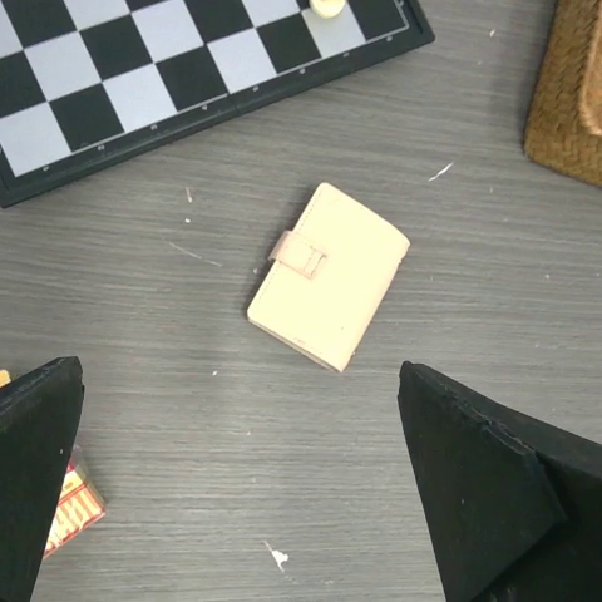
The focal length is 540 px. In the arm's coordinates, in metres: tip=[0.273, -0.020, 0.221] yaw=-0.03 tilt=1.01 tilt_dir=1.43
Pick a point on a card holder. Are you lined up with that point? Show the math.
Card holder: pixel (339, 253)
Going straight down, the gripper lands at: (184, 372)
Error right in the image ≈ 0.098 m
Error up in the image ≈ 0.078 m
Image right, in the arm's axes = (cos(yaw), sin(yaw)) = (cos(-0.03), sin(-0.03)) = (1.000, -0.030)
Image up, in the arm's axes = (-sin(yaw), cos(yaw)) = (0.030, 1.000)
Move = error right × image right + error up × image up = 0.098 × (1.000, -0.030) + 0.078 × (0.030, 1.000) = (0.100, 0.075) m
Goal = tip + move = (0.273, -0.020) + (0.100, 0.075) = (0.373, 0.055) m
Length of the move = √(0.100² + 0.075²) = 0.125 m
Lined up (within 0.02 m)? 0.125 ≥ 0.02, so no
